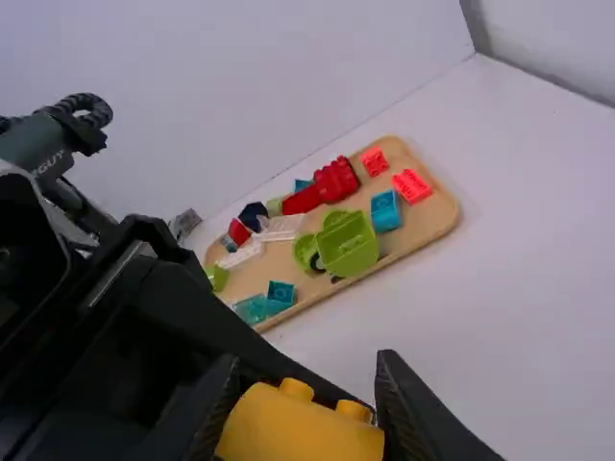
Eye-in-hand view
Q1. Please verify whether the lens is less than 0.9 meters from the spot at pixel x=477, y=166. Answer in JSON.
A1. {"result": true}

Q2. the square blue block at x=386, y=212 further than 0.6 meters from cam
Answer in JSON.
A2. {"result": false}

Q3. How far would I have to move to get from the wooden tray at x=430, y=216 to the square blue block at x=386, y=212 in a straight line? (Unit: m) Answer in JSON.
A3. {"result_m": 0.050}

